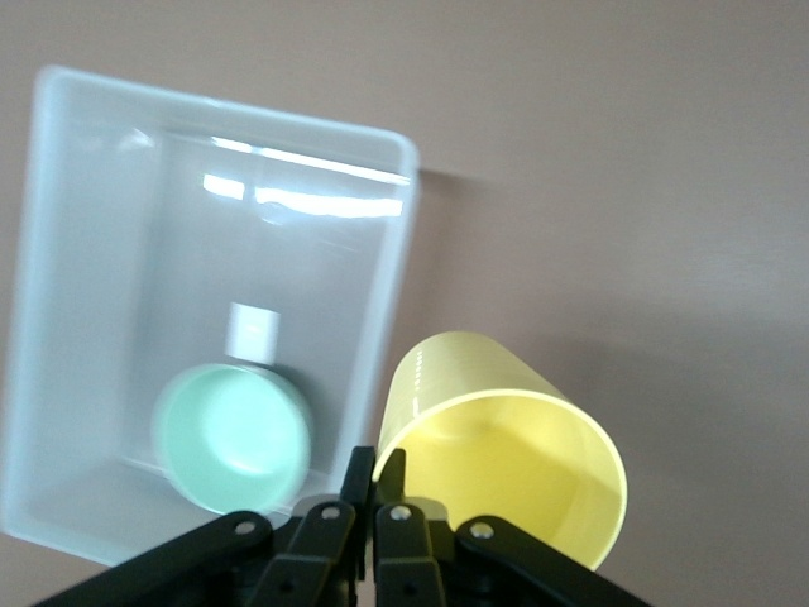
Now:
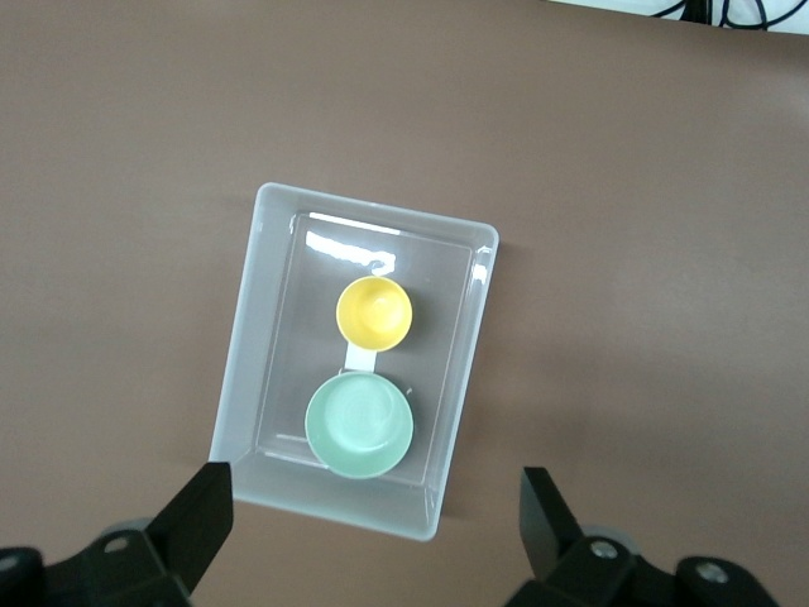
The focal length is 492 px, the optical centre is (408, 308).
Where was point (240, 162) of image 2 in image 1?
[81, 54]
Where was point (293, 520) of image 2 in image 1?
hidden
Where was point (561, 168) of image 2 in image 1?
[553, 53]
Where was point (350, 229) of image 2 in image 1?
[233, 153]
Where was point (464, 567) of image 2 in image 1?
out of view
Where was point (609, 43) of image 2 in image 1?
out of view
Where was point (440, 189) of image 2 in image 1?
[362, 89]
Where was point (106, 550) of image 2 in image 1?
on the gripper
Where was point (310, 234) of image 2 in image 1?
[178, 161]
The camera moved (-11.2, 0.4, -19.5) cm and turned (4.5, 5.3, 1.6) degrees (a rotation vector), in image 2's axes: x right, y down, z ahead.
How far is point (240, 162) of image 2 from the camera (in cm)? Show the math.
In image 1: (81, 54)
Lens distortion: small
Corrected for the turn = (81, 54) rotated by (-4.5, -5.3, -1.6) degrees = (18, 96)
Parallax in x = 18 − 240 = -222 px
Pixels from centre = 18 − 408 = -390 px
Depth = (focal length × move right − pixels from centre × move ahead) / parallax = (492 × (-11.2) − (-390) × (-19.5)) / (-222) = (-5510.4 − 7605) / (-222) = -13115.4 / (-222) = 59.1 cm
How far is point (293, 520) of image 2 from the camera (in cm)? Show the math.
In image 1: hidden, so can't triangulate
Depth by eye ≈ 60.0 cm
